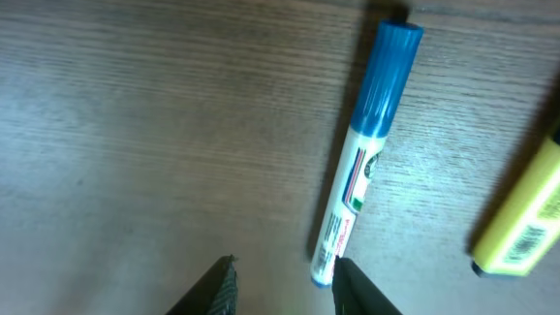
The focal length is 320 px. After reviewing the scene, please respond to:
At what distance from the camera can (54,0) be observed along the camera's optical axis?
112 millimetres

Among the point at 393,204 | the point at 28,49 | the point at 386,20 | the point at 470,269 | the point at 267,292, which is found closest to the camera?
the point at 386,20

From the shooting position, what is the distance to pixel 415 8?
104 mm

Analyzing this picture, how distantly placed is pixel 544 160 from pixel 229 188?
0.443ft

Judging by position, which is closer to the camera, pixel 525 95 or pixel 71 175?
pixel 525 95

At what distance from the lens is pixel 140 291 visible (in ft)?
0.710

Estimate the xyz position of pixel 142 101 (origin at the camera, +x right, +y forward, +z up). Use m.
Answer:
(-0.057, 0.132, 0.024)

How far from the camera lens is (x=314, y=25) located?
0.361 ft

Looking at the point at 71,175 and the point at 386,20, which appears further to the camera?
the point at 71,175

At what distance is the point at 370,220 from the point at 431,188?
0.034 meters

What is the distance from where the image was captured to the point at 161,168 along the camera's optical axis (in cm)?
15.2

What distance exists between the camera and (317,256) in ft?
0.538

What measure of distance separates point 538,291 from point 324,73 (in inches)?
7.47

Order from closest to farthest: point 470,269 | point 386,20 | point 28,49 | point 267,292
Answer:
1. point 386,20
2. point 28,49
3. point 470,269
4. point 267,292

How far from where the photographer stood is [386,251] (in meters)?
0.174

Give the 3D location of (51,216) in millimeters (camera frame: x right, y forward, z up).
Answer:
(-129, 179, -33)

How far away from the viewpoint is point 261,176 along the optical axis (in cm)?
15.0

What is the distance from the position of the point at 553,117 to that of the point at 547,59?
26 millimetres

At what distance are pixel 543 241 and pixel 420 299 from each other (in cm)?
8.3

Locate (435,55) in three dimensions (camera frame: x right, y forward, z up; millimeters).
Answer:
(57, 112, 37)

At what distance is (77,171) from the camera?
0.516ft

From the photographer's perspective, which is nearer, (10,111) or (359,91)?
(359,91)

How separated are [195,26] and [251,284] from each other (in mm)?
156
